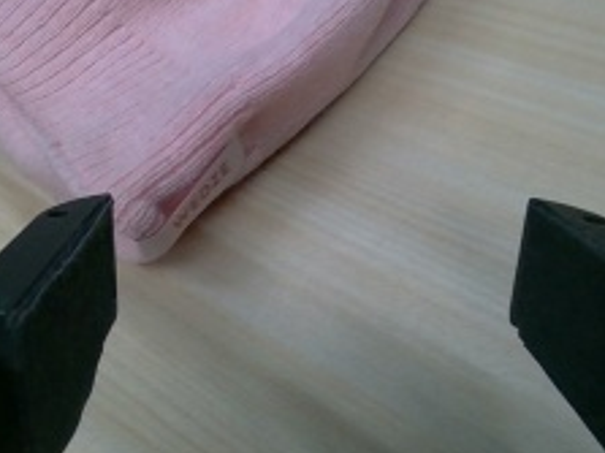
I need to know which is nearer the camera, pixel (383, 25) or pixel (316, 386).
pixel (316, 386)
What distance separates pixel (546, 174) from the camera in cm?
14.9
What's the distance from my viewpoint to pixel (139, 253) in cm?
14.3
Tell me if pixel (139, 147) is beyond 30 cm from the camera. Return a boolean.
False
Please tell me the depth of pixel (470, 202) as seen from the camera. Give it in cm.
14.9
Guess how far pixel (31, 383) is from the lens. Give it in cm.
6.4
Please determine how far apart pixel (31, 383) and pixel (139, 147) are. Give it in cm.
8.2
